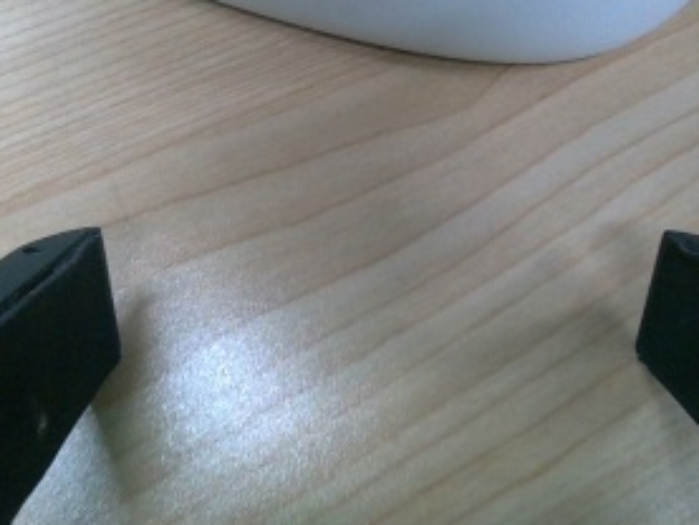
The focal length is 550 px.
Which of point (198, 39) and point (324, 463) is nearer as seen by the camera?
point (324, 463)

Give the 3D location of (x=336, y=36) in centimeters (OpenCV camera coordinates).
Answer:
(-0.3, -5.2, 12.5)

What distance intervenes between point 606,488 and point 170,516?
7.0 cm

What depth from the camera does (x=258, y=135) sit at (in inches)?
4.50

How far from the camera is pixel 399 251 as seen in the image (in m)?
0.105

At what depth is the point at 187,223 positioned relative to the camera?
10.6 cm

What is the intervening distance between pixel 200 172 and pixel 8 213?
3.8cm

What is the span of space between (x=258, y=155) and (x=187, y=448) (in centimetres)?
5.8

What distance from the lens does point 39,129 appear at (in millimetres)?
113

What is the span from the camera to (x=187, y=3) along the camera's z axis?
12.8 centimetres

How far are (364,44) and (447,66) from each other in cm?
2.0

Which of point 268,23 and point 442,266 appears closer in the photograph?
point 442,266

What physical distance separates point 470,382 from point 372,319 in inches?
0.80

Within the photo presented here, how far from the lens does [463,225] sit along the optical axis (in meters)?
0.107

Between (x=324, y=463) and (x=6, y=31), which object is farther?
(x=6, y=31)

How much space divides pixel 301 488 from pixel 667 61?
0.121 m

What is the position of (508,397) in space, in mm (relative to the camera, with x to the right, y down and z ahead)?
(27, 23, 95)

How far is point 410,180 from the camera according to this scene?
0.111 meters

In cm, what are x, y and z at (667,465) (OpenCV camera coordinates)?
(5.3, 3.4, 9.1)

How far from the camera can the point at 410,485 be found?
8.9cm

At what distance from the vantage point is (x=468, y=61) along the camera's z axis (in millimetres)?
124
